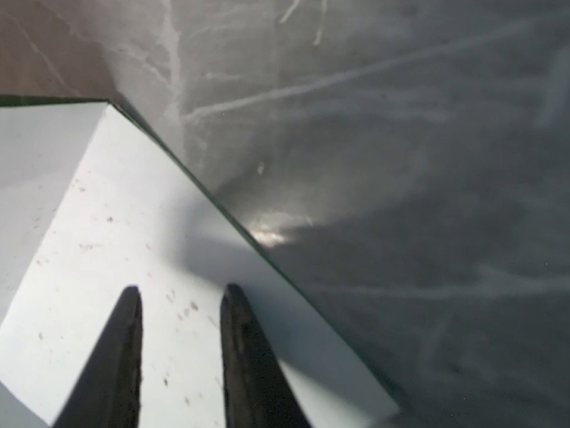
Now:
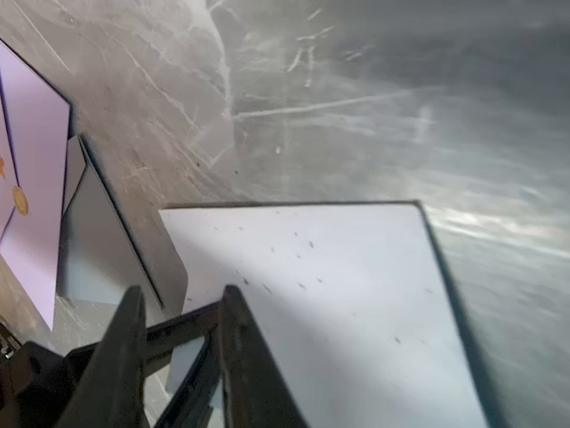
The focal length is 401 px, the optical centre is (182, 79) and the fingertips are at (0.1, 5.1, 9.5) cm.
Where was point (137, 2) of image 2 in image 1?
out of view
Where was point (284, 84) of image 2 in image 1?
[274, 46]
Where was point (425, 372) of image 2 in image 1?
out of view
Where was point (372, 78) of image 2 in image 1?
[446, 10]
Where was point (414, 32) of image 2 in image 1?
out of view
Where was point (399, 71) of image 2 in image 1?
out of view
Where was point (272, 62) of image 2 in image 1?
[252, 10]
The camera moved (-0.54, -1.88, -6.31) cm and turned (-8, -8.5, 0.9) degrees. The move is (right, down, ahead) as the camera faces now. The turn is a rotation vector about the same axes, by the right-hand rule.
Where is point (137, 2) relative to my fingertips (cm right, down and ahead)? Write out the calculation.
Match in image 1: out of view, so can't triangulate
Estimated depth ≈ 17.7 cm
Right of the camera ≈ -2.0 cm
Down from the camera ≈ -3.2 cm
Offset = (right, down, depth) - fingertips = (-2.0, -3.2, 17.7) - (0.1, 5.1, 9.5) = (-2.1, -8.3, 8.2) cm
Between the fingers? no
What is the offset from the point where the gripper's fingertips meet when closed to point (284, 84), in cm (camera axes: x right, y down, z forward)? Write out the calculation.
Match in image 1: (274, 46)
Lens distortion: small
Without the rotation = (274, 46) rotated by (8, 8.5, -0.9) degrees = (341, -17)
Disparity in y = -17 - 84 = -101 px
Pixels from centre = -17 - 79 = -96 px
Depth = (focal length * move down - pixels from centre * move ahead) / disparity = (401 * (-1.88) - (-96) * (-6.31)) / (-101) = (-753.88 - 605.76) / (-101) = -1359.64 / (-101) = 13.5 cm
Right of the camera = (x - centre x) * depth / focal length = (284 - 182) * 13.5 / 401 = 3.4 cm
Down from the camera = (y - centre y) * depth / focal length = (84 - 79) * 13.5 / 401 = 0.2 cm
Offset = (right, down, depth) - fingertips = (3.4, 0.2, 13.5) - (0.1, 5.1, 9.5) = (3.3, -4.9, 4.0) cm
Between the fingers? no
